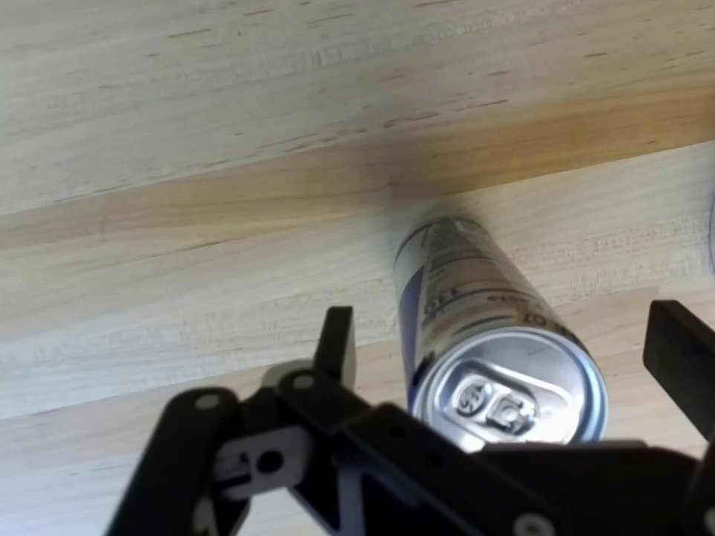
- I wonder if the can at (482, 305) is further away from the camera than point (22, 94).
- No.
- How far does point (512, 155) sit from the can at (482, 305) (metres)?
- Approximately 0.121 m.
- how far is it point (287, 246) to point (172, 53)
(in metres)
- Approximately 0.094 m.
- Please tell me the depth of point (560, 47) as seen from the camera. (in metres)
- Approximately 0.229 m.
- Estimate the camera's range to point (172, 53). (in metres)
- Approximately 0.236 m.
